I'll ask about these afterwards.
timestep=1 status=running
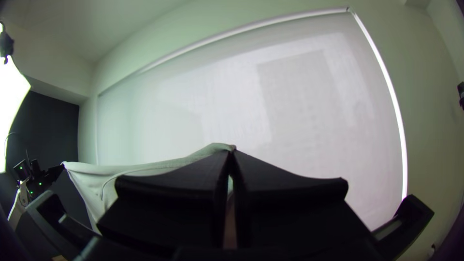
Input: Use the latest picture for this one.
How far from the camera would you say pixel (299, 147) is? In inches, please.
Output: 22.0 inches
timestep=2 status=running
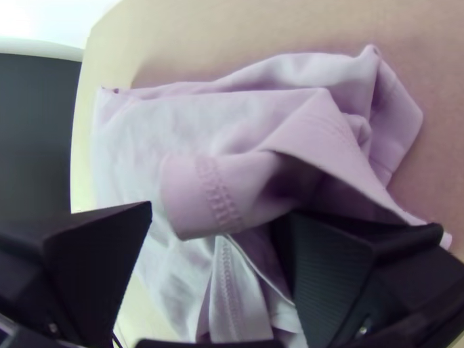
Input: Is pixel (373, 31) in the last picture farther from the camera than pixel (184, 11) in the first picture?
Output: no
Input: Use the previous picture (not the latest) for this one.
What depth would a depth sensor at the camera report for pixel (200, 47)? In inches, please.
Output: 30.0 inches
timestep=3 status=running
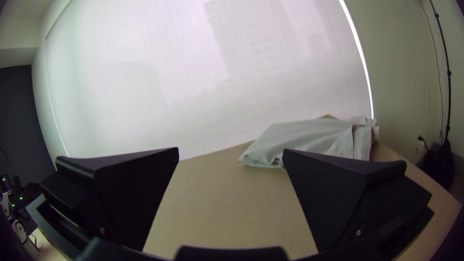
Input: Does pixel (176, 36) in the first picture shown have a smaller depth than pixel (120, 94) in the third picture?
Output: no
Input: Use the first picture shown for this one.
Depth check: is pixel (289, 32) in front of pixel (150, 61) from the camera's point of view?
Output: yes
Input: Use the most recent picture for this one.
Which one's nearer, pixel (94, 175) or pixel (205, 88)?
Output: pixel (94, 175)
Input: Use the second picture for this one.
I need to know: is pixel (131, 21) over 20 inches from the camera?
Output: no
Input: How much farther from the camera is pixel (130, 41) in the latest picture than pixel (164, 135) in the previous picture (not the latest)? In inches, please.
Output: 17.9 inches
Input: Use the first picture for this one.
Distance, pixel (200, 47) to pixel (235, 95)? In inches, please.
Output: 12.6 inches
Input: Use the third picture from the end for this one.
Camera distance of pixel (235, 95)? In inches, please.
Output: 26.2 inches
